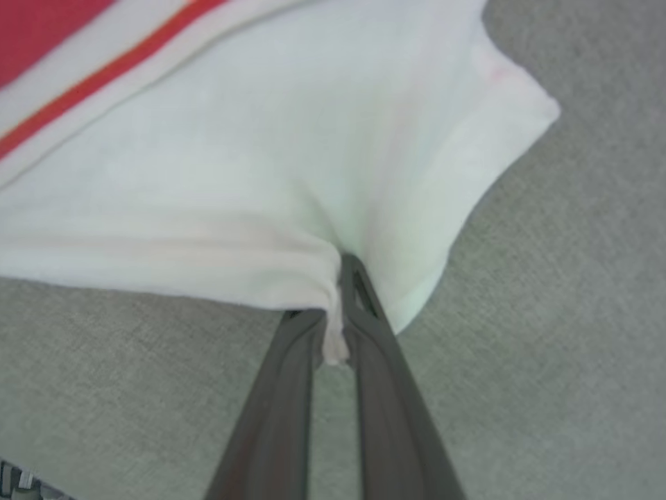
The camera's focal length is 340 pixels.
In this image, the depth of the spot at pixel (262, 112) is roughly 9 cm.
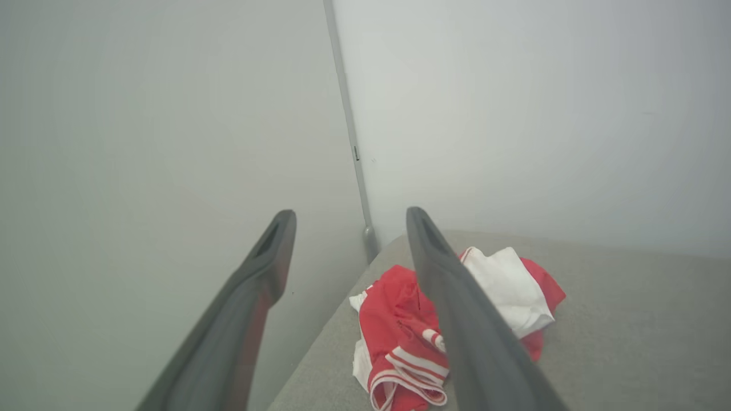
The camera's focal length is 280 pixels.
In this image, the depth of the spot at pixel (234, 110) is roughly 42 cm.
